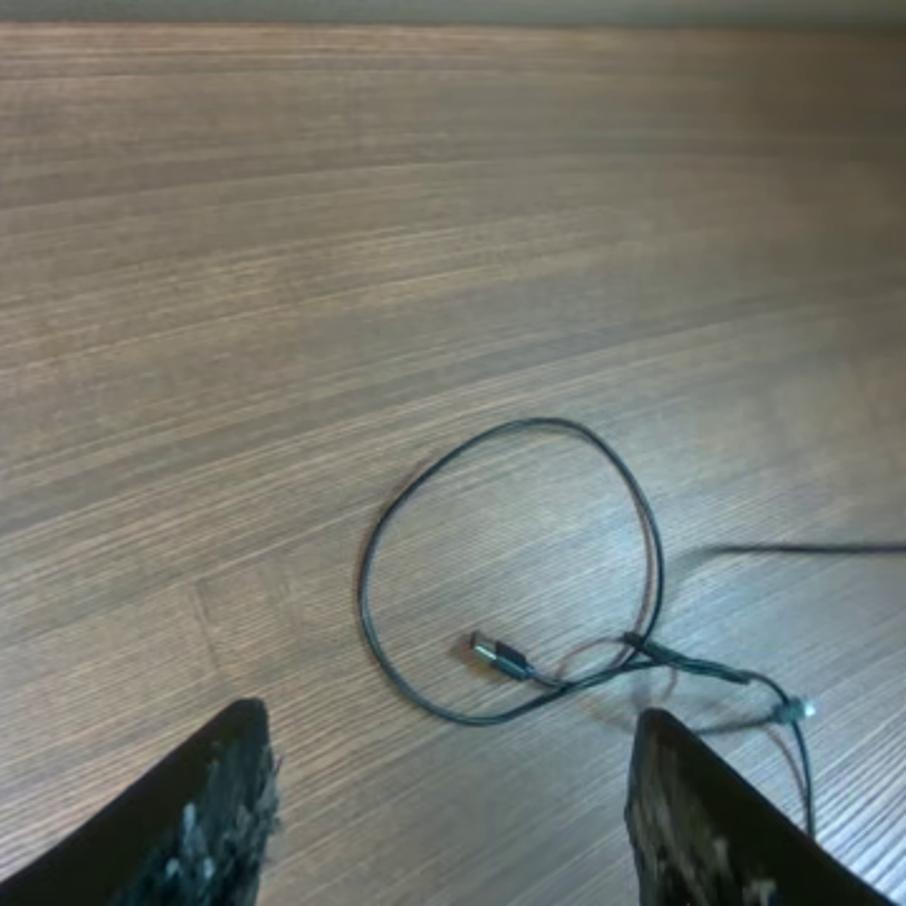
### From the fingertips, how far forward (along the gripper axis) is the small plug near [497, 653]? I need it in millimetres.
~236mm

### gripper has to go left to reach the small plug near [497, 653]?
no

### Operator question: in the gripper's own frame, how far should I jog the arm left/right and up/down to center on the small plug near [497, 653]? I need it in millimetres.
right: 17mm, then down: 183mm

